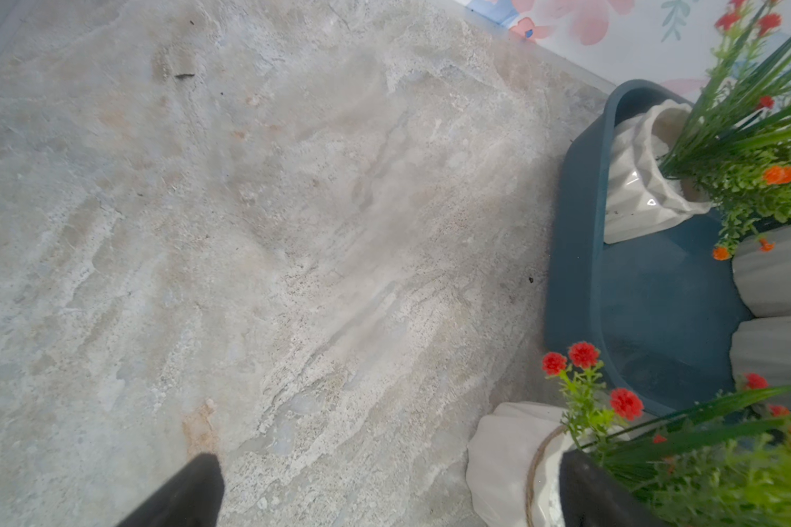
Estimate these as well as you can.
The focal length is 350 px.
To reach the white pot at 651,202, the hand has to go right.
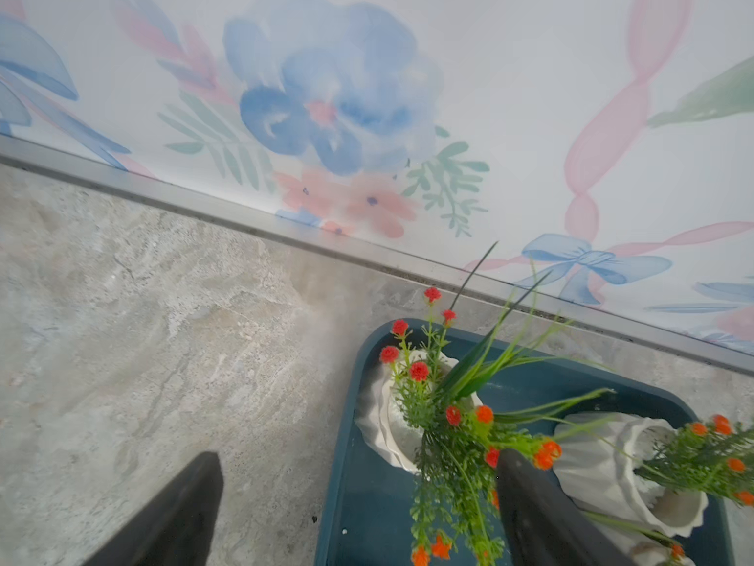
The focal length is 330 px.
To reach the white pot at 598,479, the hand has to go right.
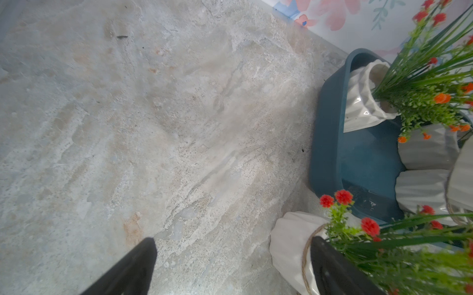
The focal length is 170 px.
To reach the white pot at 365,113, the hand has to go right.
